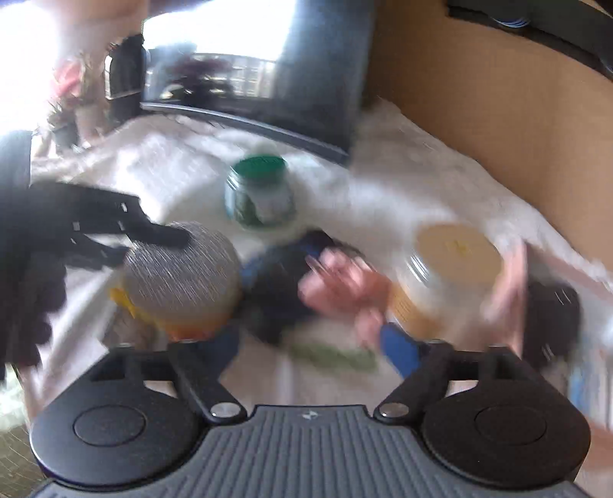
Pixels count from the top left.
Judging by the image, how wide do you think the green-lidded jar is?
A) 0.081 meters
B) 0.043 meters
A)
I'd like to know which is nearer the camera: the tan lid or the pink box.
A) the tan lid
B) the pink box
A)
